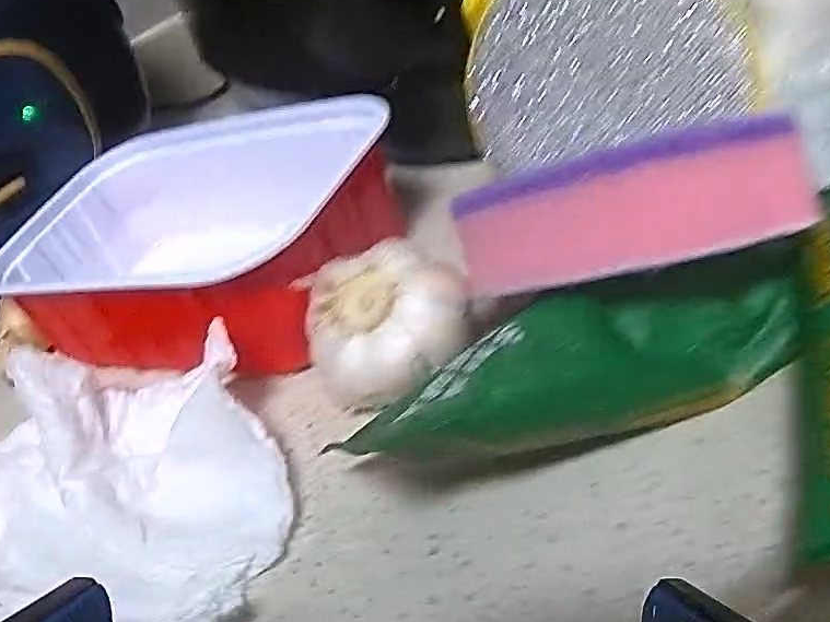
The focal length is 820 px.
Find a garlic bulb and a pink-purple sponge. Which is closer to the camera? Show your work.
Garlic bulb: at (384, 311), depth ≈ 24.3 cm
Pink-purple sponge: at (719, 187), depth ≈ 18.4 cm
Compare the depths: 18.4 < 24.3
Closer: pink-purple sponge
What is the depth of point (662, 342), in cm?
21.0
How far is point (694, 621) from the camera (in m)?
0.110
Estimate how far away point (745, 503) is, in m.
0.189
